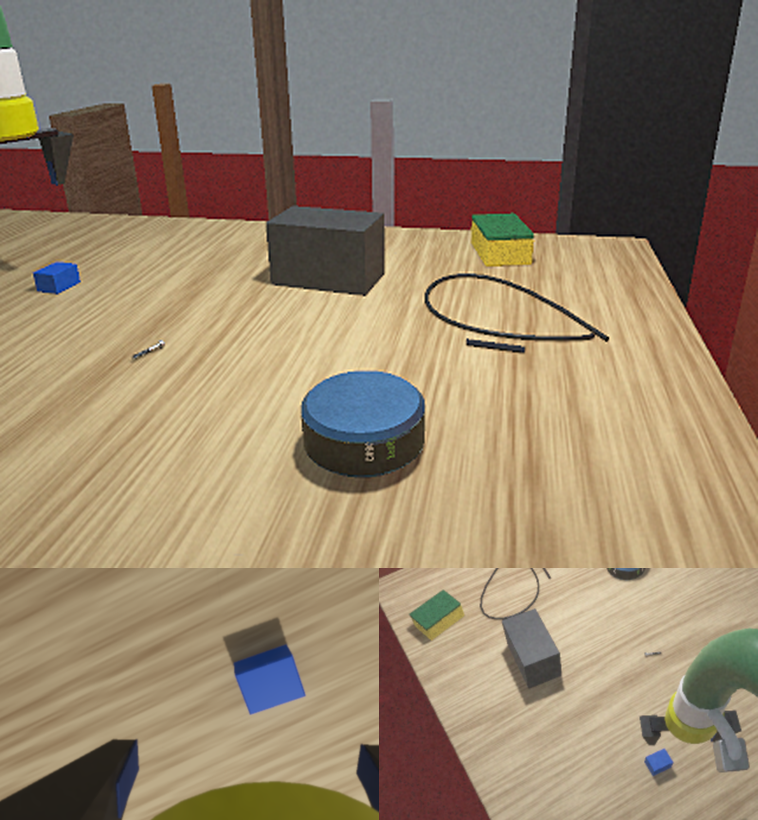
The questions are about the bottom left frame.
how far the block seen at (268, 679) from gripper fingers Answer: roughly 9 cm
